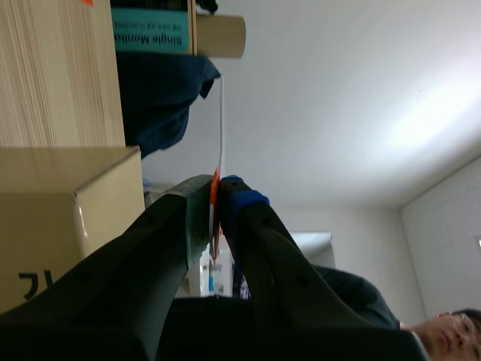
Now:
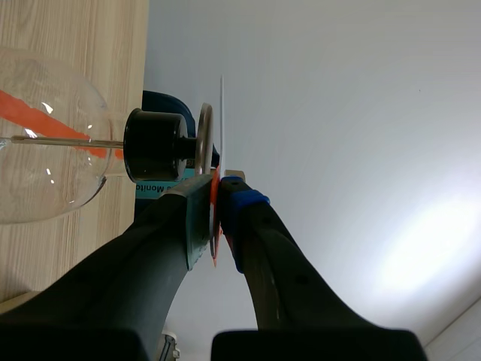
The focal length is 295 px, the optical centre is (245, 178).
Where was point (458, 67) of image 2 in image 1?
out of view
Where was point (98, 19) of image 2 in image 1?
out of view
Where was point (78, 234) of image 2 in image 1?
[46, 85]
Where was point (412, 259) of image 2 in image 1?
[417, 124]
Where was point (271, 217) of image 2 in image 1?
on the gripper
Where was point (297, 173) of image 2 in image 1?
[306, 26]
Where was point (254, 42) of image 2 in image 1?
out of view
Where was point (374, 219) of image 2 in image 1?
[385, 81]
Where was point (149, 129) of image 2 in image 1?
out of view
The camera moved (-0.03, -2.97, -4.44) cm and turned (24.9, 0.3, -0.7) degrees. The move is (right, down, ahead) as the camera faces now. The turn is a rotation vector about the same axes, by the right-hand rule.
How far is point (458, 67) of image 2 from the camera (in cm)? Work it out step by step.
Same point in image 1: out of view, so can't triangulate
Estimated depth ~ 94.1 cm
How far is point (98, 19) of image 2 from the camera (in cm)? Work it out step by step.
Same point in image 1: out of view, so can't triangulate
Estimated depth ~ 35.5 cm
